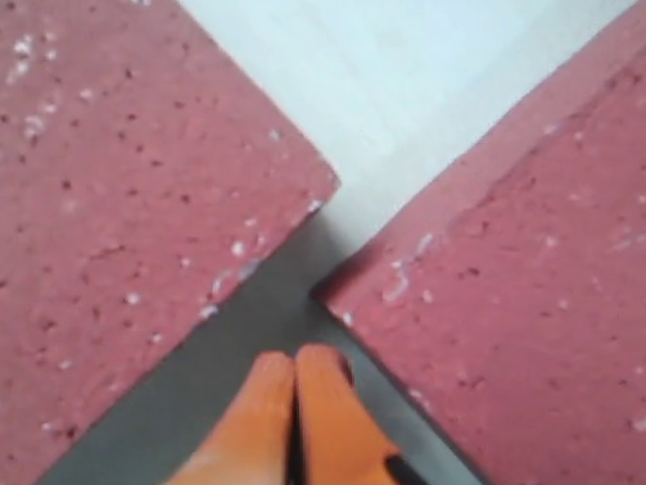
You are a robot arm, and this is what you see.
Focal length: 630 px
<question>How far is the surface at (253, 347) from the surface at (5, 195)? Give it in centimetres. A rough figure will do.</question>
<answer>7 cm.</answer>
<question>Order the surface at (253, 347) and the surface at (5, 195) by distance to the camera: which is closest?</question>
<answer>The surface at (5, 195).</answer>
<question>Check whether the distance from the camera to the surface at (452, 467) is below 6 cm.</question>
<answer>No.</answer>
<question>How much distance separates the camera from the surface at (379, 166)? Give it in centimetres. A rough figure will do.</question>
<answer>16 cm.</answer>
